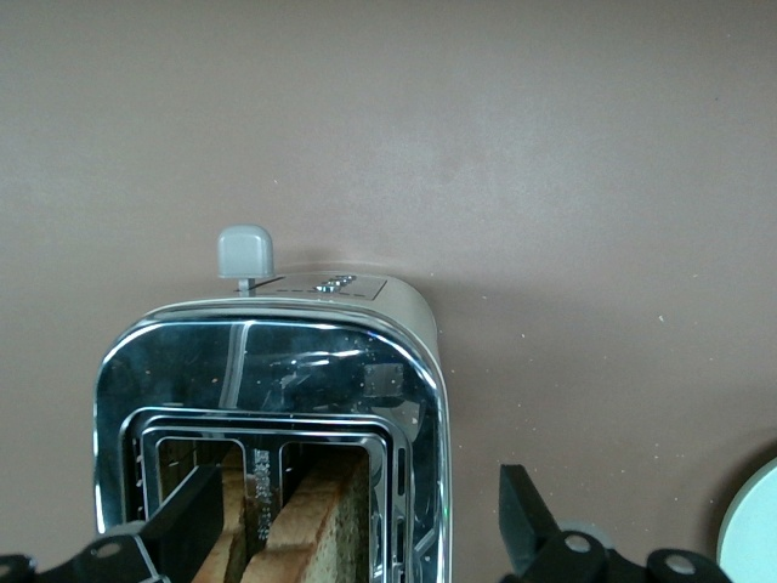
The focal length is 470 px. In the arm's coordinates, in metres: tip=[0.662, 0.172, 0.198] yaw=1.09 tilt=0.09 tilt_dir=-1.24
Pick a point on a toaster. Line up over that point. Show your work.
Toaster: at (298, 364)
Going straight down, the gripper lands at: (370, 442)
Error right in the picture: about -0.028 m
Error up in the picture: about 0.033 m
Picture right, in the arm's axes = (cos(yaw), sin(yaw)) = (cos(1.09), sin(1.09)) = (0.462, 0.887)
Picture up, in the arm's axes = (-sin(yaw), cos(yaw)) = (-0.887, 0.462)
Move = error right * picture right + error up * picture up = -0.028 * (0.462, 0.887) + 0.033 * (-0.887, 0.462) = (-0.042, -0.010) m
Goal = tip + move = (0.662, 0.172) + (-0.042, -0.010) = (0.620, 0.162) m
Length of the move = sqrt((-0.042)^2 + (-0.010)^2) = 0.043 m
Already lined up (within 0.02 m)? 0.043 >= 0.02, so no
